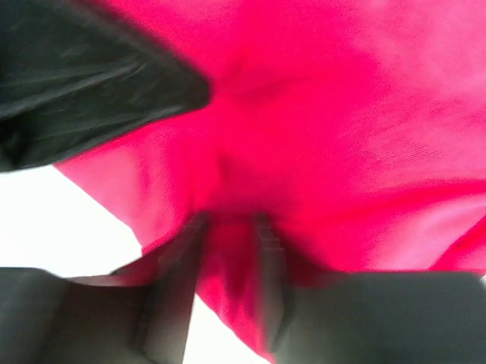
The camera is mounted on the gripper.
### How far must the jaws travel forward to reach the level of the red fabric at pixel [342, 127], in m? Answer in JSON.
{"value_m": 0.009}

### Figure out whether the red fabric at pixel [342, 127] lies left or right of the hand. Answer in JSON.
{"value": "right"}

